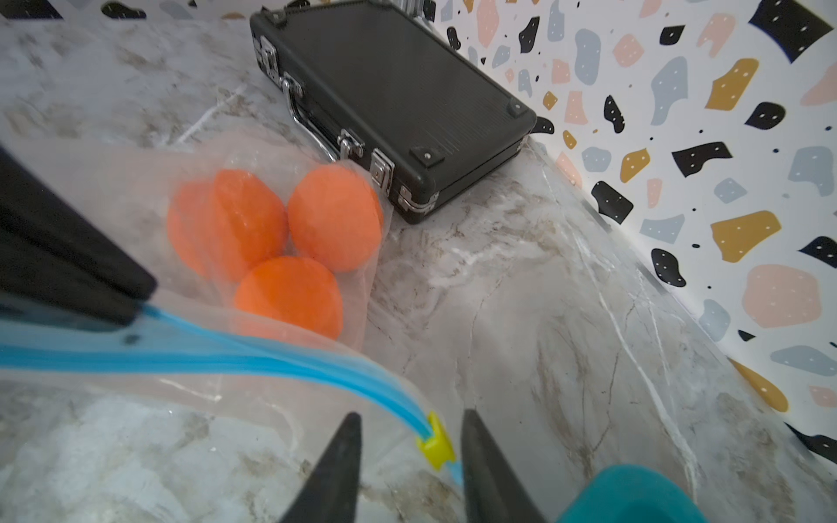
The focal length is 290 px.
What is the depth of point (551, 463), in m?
0.223
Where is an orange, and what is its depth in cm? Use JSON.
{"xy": [335, 215], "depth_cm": 21.5}
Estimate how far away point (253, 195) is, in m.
0.201
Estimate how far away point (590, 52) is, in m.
0.366
